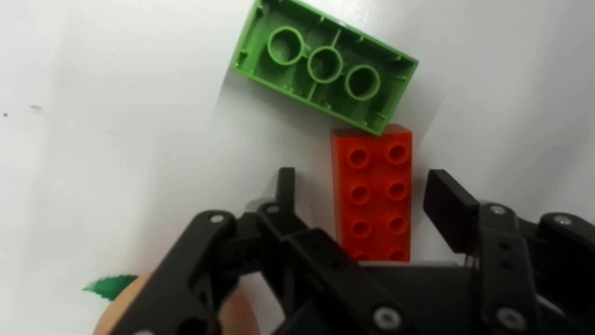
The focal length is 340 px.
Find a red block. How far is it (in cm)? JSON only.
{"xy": [377, 209], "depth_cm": 15.2}
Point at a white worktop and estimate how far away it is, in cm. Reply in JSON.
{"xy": [140, 140], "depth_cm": 16.0}
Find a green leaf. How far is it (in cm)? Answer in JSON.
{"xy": [111, 286], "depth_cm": 17.6}
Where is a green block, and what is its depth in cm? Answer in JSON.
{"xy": [325, 64], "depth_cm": 13.5}
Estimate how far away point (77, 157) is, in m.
0.160
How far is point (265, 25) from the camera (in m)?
0.132
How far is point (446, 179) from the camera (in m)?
0.150
